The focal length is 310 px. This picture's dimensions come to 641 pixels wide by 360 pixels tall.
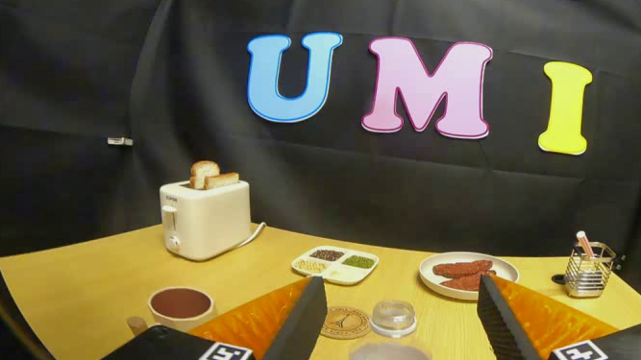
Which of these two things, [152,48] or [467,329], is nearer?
[467,329]

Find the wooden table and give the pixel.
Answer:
(74, 293)

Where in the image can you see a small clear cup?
(393, 318)

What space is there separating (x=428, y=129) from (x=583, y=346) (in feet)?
2.59

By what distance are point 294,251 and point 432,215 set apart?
38.5 cm

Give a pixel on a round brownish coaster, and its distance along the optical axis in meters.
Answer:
(345, 322), 0.392 meters

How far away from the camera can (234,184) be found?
72.5 centimetres

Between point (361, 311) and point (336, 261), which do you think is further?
point (336, 261)

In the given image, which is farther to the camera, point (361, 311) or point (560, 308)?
point (361, 311)

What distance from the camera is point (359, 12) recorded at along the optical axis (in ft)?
2.66

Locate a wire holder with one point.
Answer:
(589, 269)

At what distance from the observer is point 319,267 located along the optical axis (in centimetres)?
56.6

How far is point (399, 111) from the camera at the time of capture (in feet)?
2.64

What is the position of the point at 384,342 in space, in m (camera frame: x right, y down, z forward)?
(0.037, 0.137, 0.199)

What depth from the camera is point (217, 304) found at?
0.46 m

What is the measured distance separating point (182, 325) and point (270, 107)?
797mm

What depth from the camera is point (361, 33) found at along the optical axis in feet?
2.67

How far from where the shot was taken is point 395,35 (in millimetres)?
783

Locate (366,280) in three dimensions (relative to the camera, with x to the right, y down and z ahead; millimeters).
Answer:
(70, 202, 520)

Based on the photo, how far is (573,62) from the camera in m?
0.61

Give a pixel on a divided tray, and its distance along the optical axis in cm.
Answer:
(334,264), 57.6 cm

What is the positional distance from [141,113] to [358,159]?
0.94 m
